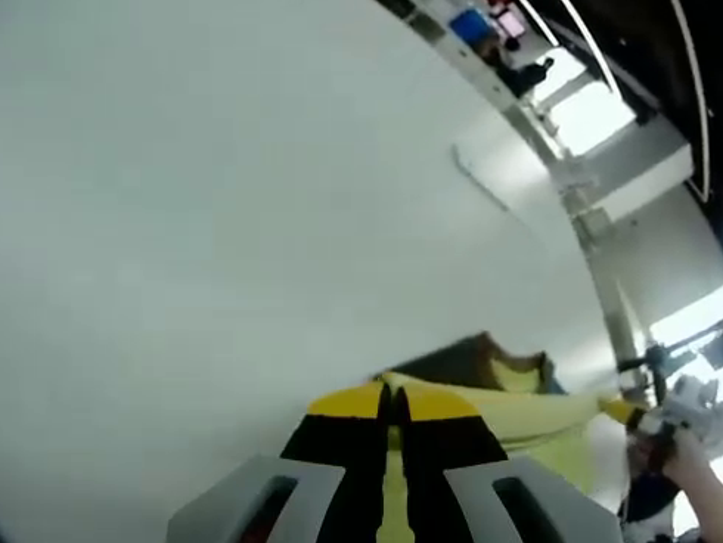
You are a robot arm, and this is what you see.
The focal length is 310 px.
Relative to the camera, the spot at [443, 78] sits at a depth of 57.1cm.
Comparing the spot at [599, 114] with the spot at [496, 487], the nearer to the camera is the spot at [496, 487].
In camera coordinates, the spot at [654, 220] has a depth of 329.6cm.
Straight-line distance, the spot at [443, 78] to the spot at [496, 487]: 71.2cm.
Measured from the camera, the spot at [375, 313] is 18.5cm away.
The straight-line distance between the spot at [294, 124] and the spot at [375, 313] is 14.6cm.
